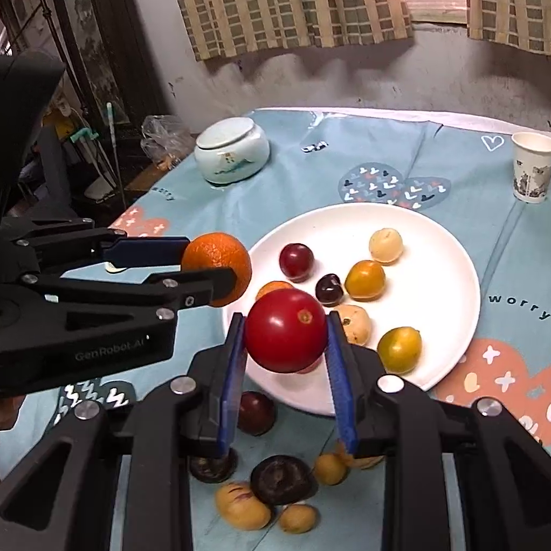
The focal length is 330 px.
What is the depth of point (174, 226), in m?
0.52
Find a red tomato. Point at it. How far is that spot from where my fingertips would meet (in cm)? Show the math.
Where the fingertips would meet: at (290, 329), depth ≈ 12.9 cm
Red tomato: at (287, 331), depth ≈ 10.6 cm
Forward = object depth − fingertip depth = 10.6 − 12.9 = -2.3 cm
Right of the fingertips ≈ -0.1 cm
Down from the fingertips ≈ -0.6 cm
Straight-line distance = √(forward² + right² + down²) = √((-2.3)² + (-0.1)² + (-0.6)²) = 2.4 cm
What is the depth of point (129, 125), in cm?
152.8
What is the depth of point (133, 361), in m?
0.10
